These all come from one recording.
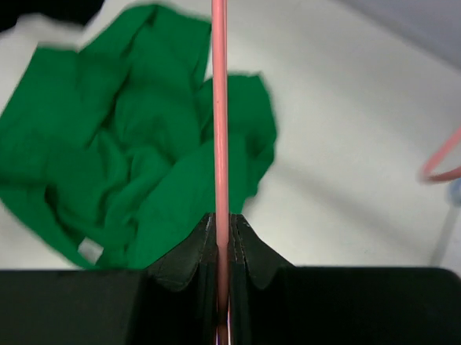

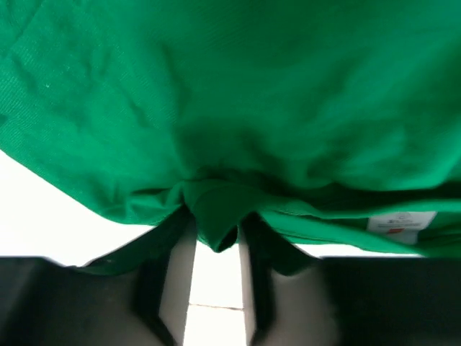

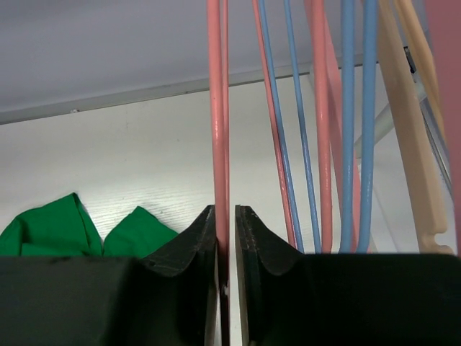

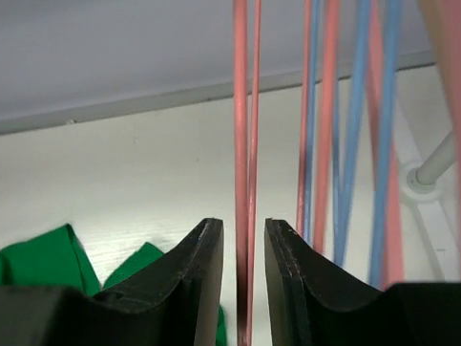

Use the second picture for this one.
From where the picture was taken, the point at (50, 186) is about 14.7 cm away.
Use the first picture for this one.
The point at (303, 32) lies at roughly 51.5 cm from the camera.
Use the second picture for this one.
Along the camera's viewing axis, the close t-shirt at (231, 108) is 9.8 cm out.
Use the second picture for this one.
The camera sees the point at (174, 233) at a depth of 9.9 cm.
